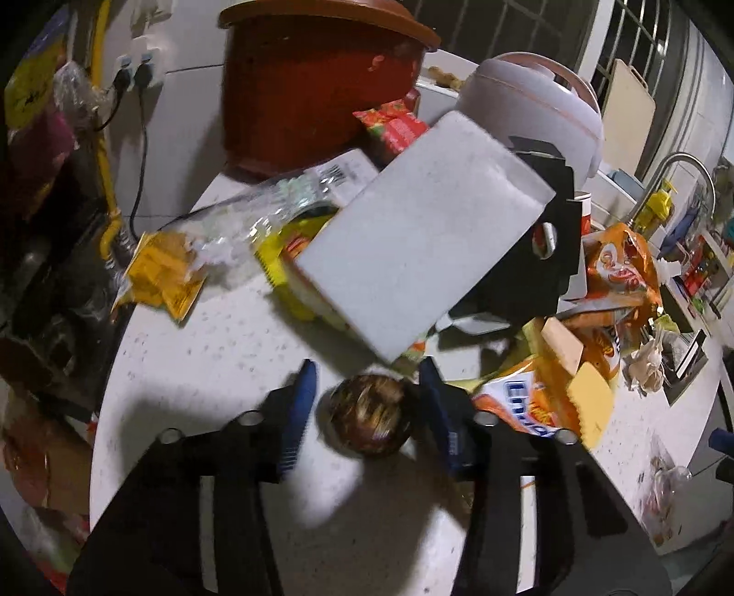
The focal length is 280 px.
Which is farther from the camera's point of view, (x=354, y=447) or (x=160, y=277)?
(x=160, y=277)

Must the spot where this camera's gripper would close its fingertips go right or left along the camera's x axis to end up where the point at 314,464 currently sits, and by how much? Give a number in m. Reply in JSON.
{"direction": "left", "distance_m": 0.023}

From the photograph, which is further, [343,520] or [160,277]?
[160,277]

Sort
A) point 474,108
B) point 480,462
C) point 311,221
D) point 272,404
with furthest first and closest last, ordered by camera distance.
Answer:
point 474,108 → point 311,221 → point 272,404 → point 480,462

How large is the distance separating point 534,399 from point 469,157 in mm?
116

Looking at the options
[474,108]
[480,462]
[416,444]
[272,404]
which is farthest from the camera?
[474,108]

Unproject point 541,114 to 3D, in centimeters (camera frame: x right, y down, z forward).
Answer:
(18.1, -19.4, 20.8)

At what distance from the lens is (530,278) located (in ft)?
0.431

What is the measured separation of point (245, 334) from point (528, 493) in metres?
0.176

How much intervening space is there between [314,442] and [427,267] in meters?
0.089

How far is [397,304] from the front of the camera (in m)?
0.110

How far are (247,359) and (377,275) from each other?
78mm

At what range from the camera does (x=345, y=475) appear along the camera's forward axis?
0.343 ft

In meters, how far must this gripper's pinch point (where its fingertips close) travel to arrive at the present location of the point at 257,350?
0.058

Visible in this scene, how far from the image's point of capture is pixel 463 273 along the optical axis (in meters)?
0.104

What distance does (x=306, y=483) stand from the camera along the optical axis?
0.098m

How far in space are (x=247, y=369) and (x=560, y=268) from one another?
0.180m

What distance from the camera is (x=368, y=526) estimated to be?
0.090m

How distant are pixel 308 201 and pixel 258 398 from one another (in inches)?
4.53

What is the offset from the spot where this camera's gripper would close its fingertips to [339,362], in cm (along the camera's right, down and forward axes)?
(-1.5, -0.2, 1.2)

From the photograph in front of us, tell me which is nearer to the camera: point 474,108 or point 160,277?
point 160,277

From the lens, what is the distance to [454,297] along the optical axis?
0.106 metres

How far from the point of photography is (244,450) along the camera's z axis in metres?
0.062

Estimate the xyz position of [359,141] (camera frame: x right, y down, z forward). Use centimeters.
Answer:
(-0.8, -12.8, 20.5)

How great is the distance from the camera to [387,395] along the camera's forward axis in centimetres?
10.6

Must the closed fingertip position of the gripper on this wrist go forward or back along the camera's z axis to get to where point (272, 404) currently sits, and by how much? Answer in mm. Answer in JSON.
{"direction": "back", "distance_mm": 45}

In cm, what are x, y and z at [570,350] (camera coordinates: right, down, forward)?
(12.4, 3.2, 13.9)
